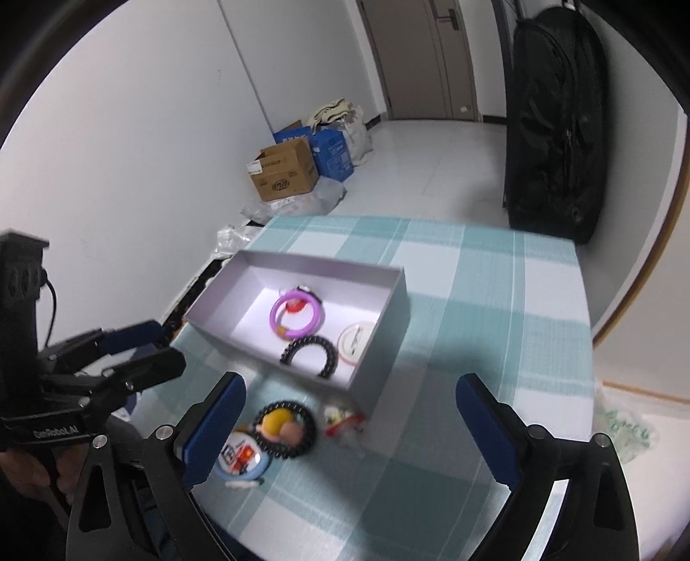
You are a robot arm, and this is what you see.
By what amount is the spot at pixel [260, 184] deeper than the spot at pixel [362, 405]? 92.9 centimetres
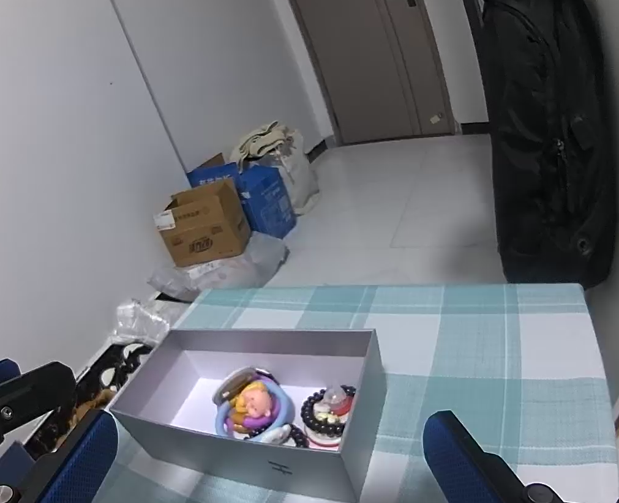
By what amount is the spot at pixel [390, 72] deeper than the spot at pixel [173, 123]? 83.6 centimetres
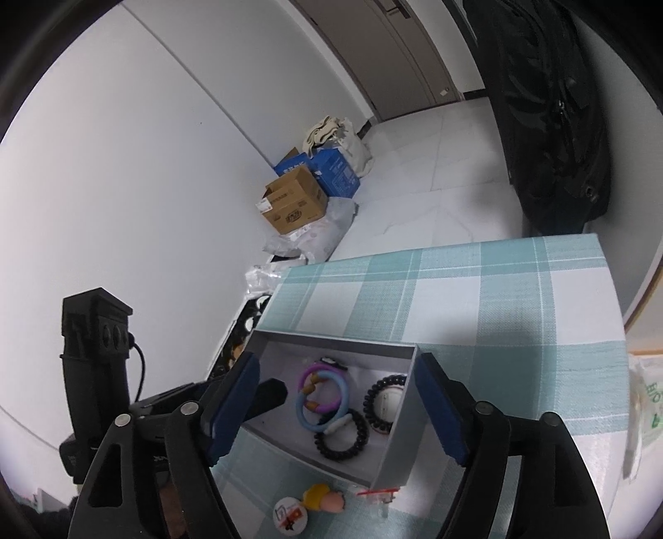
By what amount is the spot at pixel [432, 189] deeper than the spot at pixel [507, 116]? 81.3 centimetres
